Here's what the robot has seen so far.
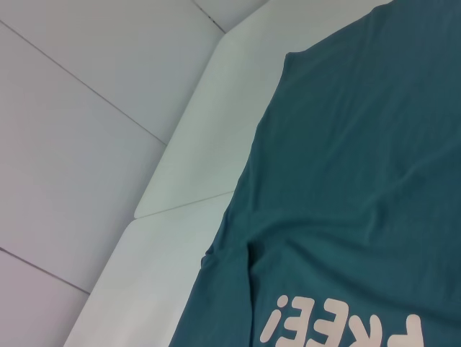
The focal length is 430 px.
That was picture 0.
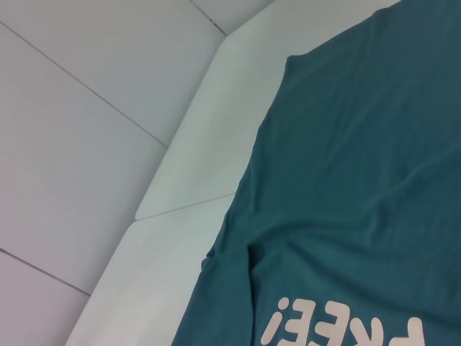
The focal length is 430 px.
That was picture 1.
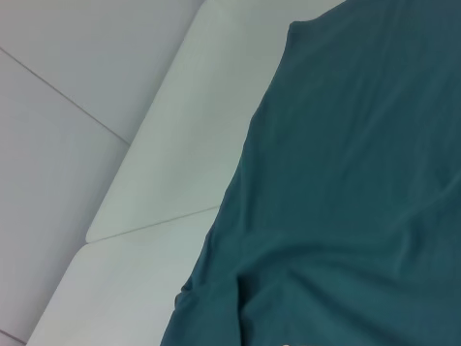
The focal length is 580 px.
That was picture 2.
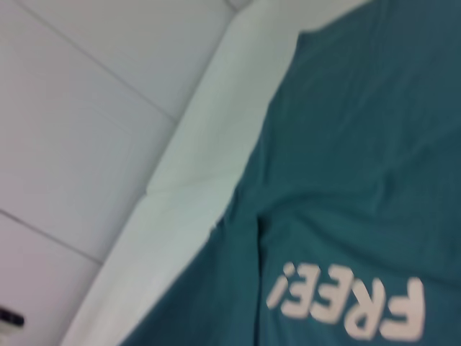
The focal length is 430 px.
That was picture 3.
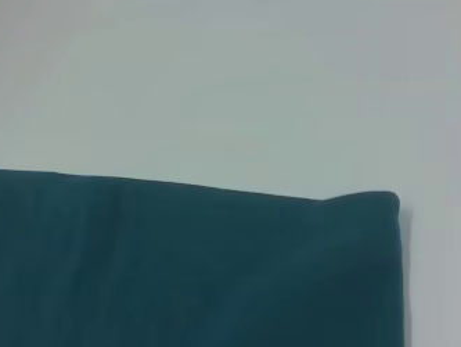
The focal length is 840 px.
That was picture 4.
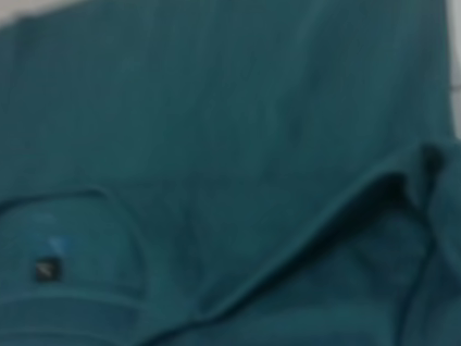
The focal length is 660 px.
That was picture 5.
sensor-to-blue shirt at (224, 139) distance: 39.6 centimeters
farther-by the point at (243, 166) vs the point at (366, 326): 9.0 centimeters
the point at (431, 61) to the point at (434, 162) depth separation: 5.0 centimeters
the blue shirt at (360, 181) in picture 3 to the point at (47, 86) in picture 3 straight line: 69.0 centimeters
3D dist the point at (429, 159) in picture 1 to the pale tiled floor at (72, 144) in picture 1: 72.4 centimeters
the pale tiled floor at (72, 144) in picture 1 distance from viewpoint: 91.3 centimeters
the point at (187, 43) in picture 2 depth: 115.5 centimeters
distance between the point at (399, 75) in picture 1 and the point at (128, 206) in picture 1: 65.8 centimeters
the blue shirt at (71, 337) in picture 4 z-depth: 36.7 centimeters
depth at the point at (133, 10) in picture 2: 111.2 centimeters
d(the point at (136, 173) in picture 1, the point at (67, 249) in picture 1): 22.2 centimeters
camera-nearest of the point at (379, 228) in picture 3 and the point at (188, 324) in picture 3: the point at (379, 228) in picture 3
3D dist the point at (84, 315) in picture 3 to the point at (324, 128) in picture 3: 58.8 centimeters
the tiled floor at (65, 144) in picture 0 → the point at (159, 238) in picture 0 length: 30.6 centimeters
